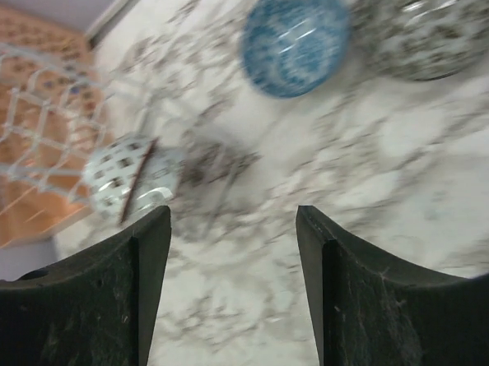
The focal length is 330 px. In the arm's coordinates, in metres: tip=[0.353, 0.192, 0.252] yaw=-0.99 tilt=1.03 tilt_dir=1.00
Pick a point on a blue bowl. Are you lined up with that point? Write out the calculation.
Blue bowl: pixel (295, 38)
Going straight down, the gripper lands at: (364, 190)
Gap right in the image ≈ -0.069 m
Gap up in the image ≈ 0.174 m
Image right, in the arm's axes = (cos(yaw), sin(yaw)) = (cos(-0.99), sin(-0.99)) = (0.549, -0.836)
Image up, in the arm's axes = (-sin(yaw), cos(yaw)) = (0.836, 0.549)
Move = gap right × image right + gap up × image up = -0.069 × (0.549, -0.836) + 0.174 × (0.836, 0.549) = (0.108, 0.153) m
New position = tip + move = (0.353, 0.192) + (0.108, 0.153) = (0.461, 0.345) m
Distance to move = √(0.108² + 0.153²) = 0.187 m
Lined up (within 0.02 m)? 0.187 ≥ 0.02, so no
